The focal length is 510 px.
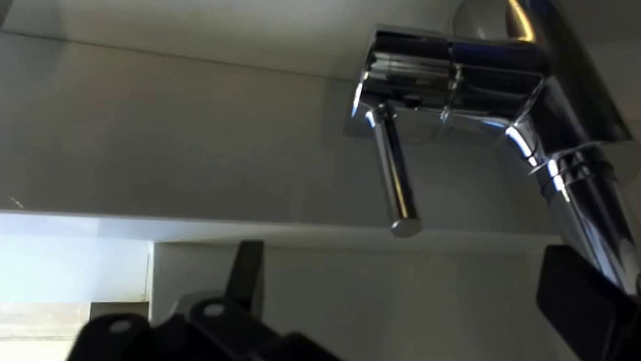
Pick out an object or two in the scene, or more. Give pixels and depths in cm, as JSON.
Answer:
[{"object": "faucet lever", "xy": [393, 171], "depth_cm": 19.0}]

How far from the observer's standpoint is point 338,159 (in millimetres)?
271

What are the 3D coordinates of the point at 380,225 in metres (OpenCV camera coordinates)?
(0.029, 0.022, 0.254)

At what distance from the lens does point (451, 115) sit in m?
0.223

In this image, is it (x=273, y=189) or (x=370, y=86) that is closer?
(x=370, y=86)

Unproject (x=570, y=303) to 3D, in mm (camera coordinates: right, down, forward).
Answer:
(69, 34, 143)

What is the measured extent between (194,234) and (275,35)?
0.373ft

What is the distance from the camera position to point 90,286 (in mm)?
266

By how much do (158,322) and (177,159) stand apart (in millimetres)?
74

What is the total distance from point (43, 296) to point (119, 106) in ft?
0.370

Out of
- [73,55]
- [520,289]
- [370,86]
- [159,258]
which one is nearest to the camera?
[370,86]

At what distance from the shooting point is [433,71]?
21.4 centimetres

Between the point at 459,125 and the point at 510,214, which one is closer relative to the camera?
the point at 459,125

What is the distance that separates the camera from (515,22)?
25.9cm

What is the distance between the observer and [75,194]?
0.212 m

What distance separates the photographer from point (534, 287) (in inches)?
11.39

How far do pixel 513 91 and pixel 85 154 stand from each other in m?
0.187

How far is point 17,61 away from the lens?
24.1 cm
